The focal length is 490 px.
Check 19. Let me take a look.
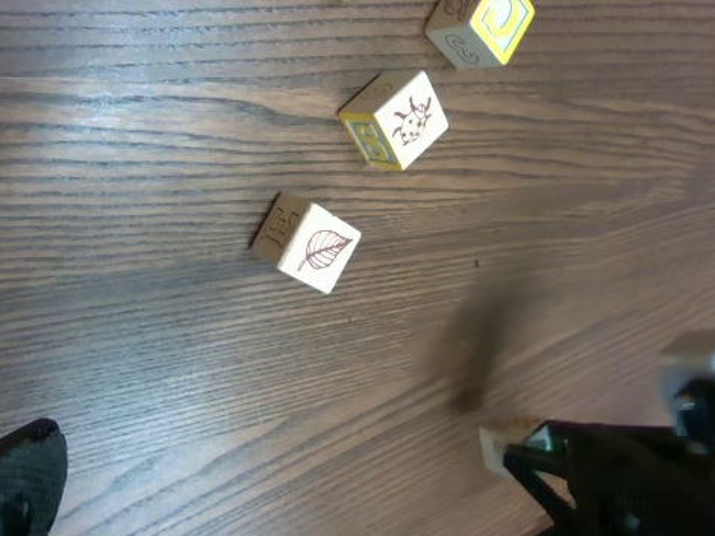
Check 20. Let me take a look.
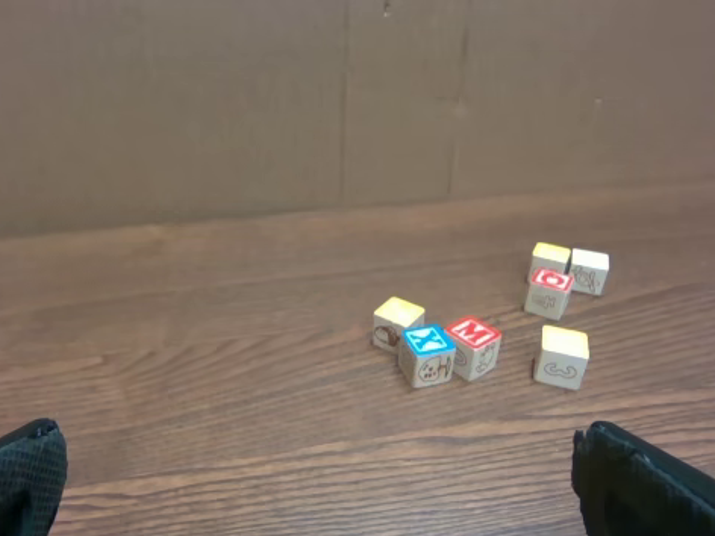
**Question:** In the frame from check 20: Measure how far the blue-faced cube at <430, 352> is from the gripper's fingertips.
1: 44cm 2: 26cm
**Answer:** 2: 26cm

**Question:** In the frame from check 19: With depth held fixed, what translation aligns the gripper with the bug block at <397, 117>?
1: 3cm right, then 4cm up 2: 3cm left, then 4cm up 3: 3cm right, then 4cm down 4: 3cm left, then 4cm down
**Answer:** 1: 3cm right, then 4cm up

